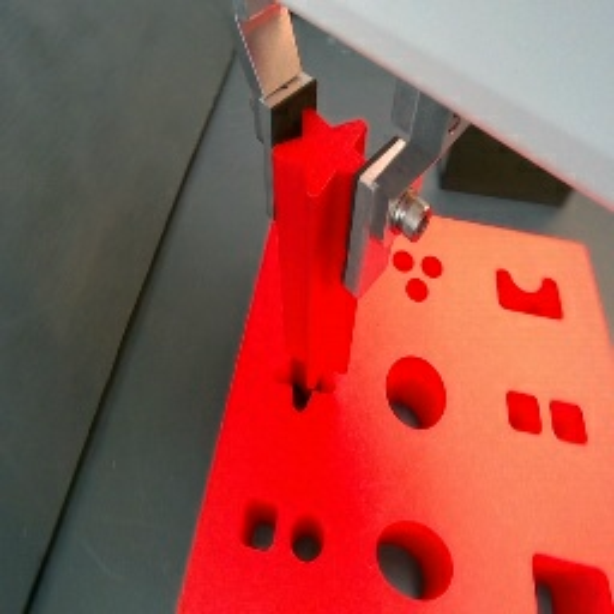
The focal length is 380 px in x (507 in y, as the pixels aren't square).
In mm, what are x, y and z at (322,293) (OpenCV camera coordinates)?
(9, -5, 144)

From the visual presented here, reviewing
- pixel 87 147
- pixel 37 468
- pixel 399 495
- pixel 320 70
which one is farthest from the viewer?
pixel 320 70

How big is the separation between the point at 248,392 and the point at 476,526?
133mm

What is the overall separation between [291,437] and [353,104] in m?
0.325

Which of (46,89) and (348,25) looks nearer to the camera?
(348,25)

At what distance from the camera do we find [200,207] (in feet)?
1.171

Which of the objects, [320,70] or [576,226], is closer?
[576,226]

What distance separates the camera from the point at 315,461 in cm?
20.5

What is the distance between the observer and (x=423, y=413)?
24.9 centimetres

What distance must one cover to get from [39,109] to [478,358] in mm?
330

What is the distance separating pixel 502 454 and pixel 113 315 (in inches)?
10.73

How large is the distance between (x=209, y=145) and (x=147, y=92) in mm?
71

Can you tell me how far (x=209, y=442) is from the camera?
0.261 metres

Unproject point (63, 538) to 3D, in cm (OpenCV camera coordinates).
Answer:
(-14.9, 10.8, 23.5)

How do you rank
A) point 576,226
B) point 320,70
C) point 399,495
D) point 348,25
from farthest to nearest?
point 320,70, point 576,226, point 399,495, point 348,25

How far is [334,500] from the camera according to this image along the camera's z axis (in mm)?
197

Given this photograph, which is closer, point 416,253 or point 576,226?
point 416,253

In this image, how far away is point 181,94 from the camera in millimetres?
382

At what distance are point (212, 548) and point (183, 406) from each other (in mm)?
101

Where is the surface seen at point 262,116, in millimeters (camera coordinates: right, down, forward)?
(-13, -49, 128)

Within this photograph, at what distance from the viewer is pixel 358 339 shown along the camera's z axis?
0.238 metres

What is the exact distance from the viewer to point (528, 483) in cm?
20.0

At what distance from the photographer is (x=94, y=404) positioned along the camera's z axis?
26.3cm
